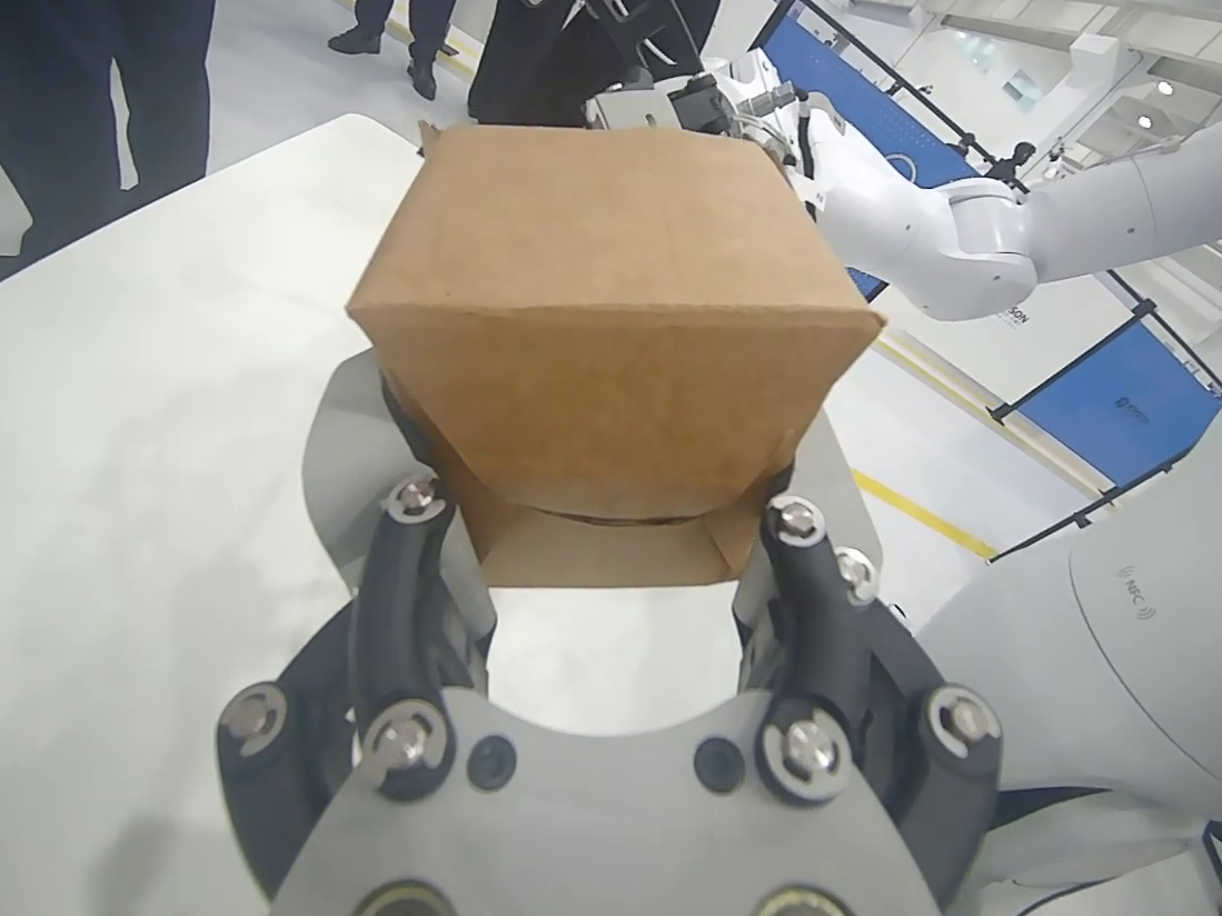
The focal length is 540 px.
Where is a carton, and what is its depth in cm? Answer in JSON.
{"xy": [611, 316], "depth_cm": 6.9}
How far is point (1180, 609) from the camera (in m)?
0.309
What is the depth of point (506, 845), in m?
0.049
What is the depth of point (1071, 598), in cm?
37.6
